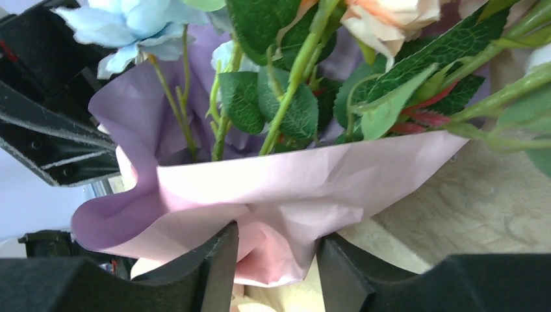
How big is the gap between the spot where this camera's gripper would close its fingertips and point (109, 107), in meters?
0.12

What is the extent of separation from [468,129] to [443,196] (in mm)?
43

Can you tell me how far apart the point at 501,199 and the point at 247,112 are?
0.12 m

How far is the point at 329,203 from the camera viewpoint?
114 millimetres

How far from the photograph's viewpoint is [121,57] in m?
0.16

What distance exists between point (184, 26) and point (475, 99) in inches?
5.80

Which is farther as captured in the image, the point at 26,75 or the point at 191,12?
the point at 26,75

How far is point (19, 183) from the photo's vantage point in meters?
0.67

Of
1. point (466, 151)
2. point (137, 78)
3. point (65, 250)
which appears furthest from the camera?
point (65, 250)

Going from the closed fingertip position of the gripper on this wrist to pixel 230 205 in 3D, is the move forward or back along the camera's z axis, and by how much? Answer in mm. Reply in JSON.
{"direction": "back", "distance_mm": 25}

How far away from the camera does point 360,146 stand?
0.329 ft

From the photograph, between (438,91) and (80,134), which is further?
(80,134)

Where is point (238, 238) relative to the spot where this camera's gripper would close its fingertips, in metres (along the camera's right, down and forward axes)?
(-0.018, 0.003, -0.009)

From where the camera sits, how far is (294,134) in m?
0.12

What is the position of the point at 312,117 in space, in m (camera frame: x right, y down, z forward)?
(0.014, -0.018, 0.121)

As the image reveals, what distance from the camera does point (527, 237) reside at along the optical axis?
0.359 feet

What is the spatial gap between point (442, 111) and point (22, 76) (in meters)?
0.27

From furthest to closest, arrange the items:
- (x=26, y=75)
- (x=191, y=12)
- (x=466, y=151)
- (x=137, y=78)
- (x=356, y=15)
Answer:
1. (x=26, y=75)
2. (x=137, y=78)
3. (x=191, y=12)
4. (x=466, y=151)
5. (x=356, y=15)

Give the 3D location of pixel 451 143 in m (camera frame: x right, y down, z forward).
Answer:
(0.063, -0.006, 0.103)

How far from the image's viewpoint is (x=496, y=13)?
0.304 feet

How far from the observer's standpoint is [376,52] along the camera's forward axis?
10.6 cm

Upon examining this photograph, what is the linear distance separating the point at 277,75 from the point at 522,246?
121 mm

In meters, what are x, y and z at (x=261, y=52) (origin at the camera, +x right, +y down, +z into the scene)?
(-0.008, -0.044, 0.117)

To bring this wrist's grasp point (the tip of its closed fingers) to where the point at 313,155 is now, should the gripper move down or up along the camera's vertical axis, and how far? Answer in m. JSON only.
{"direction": "up", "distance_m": 0.037}

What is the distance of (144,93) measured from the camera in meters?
0.17

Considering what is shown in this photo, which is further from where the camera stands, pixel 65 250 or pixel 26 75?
pixel 65 250
